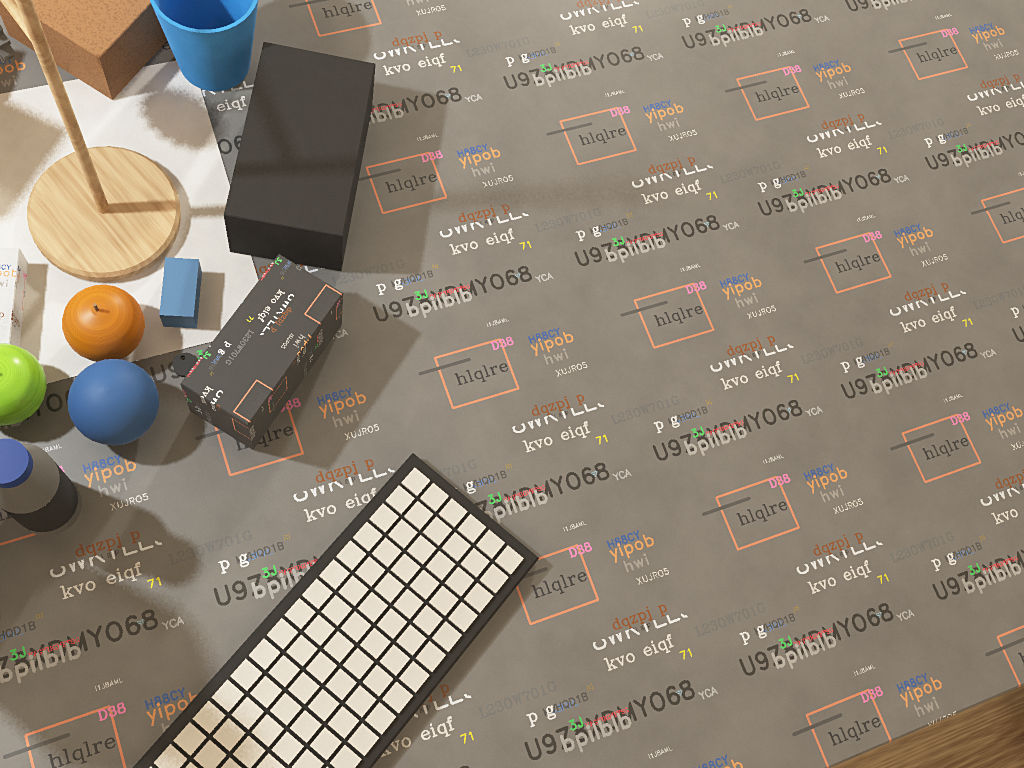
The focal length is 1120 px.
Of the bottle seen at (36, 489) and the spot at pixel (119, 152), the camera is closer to the bottle seen at (36, 489).
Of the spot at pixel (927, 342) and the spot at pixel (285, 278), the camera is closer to the spot at pixel (285, 278).
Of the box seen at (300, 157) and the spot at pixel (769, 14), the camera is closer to the box seen at (300, 157).
